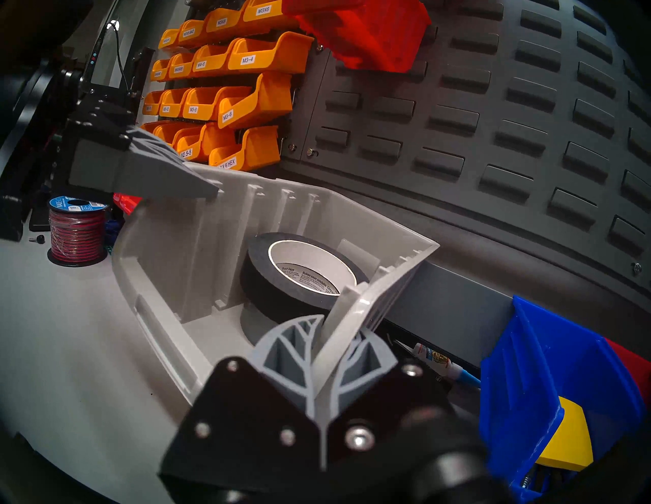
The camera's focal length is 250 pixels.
(1) which one closer to camera, the surface at x=366, y=462 or the surface at x=201, y=219?
Solution: The surface at x=366, y=462.
(2) which one closer to camera, the surface at x=132, y=454 or the surface at x=542, y=136?
Solution: The surface at x=132, y=454.
(3) which one closer to camera, the surface at x=449, y=394 or the surface at x=538, y=247?
Solution: The surface at x=538, y=247.
(4) Estimate how far from the lens the surface at x=175, y=264 is. In millimeters, please.
Solution: Approximately 167 mm.
(5) how far the surface at x=538, y=247 from the surface at x=132, y=454
In millimeters, please.
Solution: Approximately 399 mm.
(6) need distance the surface at x=449, y=394 to the surface at x=542, y=136
In millimeters, please.
Solution: Approximately 321 mm.
(7) I want to know how far the surface at x=201, y=219 is from the surface at x=366, y=462. In millimeters, please.
Solution: Approximately 171 mm.
